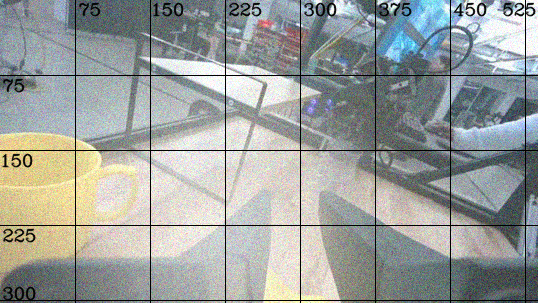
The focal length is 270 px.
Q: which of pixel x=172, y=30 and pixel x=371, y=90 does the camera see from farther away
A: pixel x=172, y=30
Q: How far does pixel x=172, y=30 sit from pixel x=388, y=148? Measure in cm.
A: 454.4
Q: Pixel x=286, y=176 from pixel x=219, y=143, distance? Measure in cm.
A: 16.4
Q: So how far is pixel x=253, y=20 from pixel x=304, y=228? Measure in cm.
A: 454.3
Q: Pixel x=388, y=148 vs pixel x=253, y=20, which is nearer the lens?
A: pixel x=388, y=148
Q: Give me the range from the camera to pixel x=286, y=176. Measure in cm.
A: 55.9
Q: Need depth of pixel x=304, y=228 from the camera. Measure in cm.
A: 43.0
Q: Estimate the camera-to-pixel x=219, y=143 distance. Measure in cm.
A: 59.9
